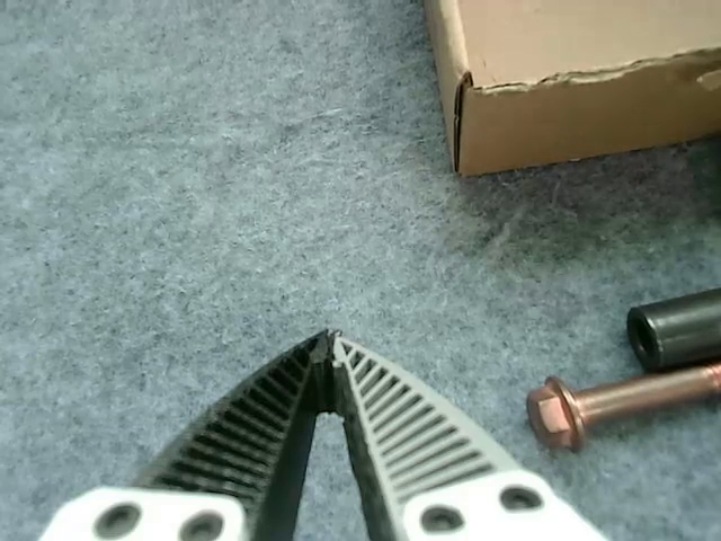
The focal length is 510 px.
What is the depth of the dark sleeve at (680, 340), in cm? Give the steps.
Physical span ~ 1.8 cm
Edges: (671, 299), (686, 366)
Span in pixels = sqrt((686 - 671)**2 + (366 - 299)**2) = 69 px
Distance from the camera = focal length * physical span / span in pixels = 510 * 1.8 / 69 = 13.3 cm
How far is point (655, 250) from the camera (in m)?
0.157
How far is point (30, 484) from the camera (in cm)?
17.1
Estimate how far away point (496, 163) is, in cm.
16.6
